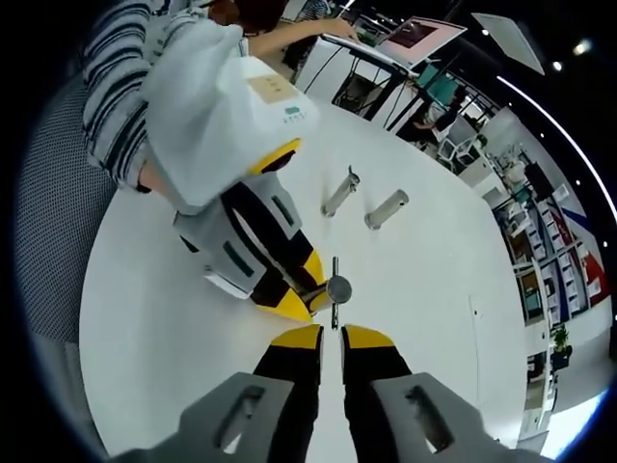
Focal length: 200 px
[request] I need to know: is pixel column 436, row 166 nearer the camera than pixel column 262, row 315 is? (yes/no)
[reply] No
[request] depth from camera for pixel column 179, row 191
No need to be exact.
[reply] Pixel column 179, row 191 sits about 7 cm away.
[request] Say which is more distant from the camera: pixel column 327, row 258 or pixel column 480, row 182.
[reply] Pixel column 480, row 182 lies farther out.
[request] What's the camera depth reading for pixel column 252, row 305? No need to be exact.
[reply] I'd estimate 16 cm.
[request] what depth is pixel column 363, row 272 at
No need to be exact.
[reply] That's 23 cm.
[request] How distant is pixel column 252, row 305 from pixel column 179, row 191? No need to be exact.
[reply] 12 cm
